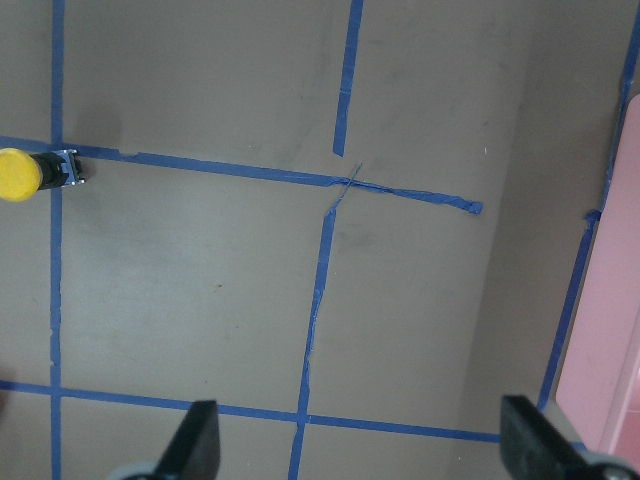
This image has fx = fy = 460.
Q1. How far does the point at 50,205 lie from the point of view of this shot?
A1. 41.2 cm or so.

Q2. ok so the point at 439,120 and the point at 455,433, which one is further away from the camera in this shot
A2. The point at 455,433 is farther.

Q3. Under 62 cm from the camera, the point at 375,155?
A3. yes

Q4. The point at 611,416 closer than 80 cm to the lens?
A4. yes

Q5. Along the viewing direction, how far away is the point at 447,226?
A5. Its depth is about 41.8 cm.

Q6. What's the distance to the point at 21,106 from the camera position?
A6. About 39.2 cm.

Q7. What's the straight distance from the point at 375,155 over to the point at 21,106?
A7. Straight line: 30.5 cm.

